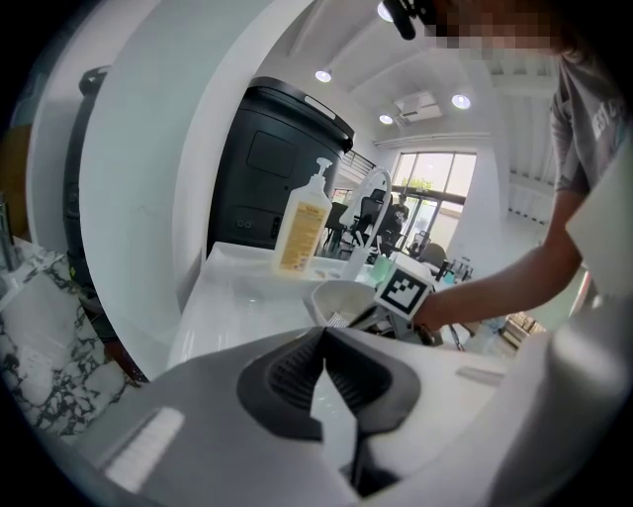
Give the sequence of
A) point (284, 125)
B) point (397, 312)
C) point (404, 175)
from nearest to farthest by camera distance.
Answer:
point (397, 312) < point (284, 125) < point (404, 175)

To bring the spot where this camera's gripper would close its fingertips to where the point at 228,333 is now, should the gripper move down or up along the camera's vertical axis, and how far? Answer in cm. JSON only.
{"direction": "down", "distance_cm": 7.4}

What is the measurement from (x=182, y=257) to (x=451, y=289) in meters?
0.467

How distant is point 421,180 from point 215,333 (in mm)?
6767

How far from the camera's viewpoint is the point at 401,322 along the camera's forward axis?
200 millimetres

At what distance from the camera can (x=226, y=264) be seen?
329 millimetres

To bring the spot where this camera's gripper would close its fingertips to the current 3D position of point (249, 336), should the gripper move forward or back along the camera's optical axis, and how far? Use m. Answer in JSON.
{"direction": "forward", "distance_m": 0.120}

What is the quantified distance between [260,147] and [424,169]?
662.7cm

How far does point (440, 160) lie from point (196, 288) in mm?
6910

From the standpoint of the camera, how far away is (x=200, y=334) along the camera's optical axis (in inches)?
6.12

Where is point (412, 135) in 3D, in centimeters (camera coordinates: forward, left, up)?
(426.7, -355.7, 450.0)

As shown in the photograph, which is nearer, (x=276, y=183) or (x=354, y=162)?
(x=276, y=183)

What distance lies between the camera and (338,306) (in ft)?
1.495

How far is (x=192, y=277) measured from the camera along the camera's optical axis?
0.286m

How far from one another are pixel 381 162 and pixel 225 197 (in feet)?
24.857

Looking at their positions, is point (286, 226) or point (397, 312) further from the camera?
point (286, 226)

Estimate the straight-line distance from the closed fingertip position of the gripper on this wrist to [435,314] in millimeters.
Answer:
194

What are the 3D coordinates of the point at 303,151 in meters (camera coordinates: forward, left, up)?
(0.491, 0.062, 0.379)

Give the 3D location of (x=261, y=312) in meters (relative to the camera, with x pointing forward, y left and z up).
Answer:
(0.309, 0.131, -0.134)

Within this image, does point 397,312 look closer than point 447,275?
Yes

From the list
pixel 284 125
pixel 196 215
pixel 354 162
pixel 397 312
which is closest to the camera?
pixel 397 312

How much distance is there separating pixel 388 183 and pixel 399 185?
662.3 cm

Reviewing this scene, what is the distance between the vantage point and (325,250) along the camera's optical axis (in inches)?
113.44

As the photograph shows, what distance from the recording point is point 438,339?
0.628 feet

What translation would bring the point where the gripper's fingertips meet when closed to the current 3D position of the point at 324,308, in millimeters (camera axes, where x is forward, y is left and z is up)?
(300, -6, -106)

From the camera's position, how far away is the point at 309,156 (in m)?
0.514

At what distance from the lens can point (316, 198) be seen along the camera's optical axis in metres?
0.333
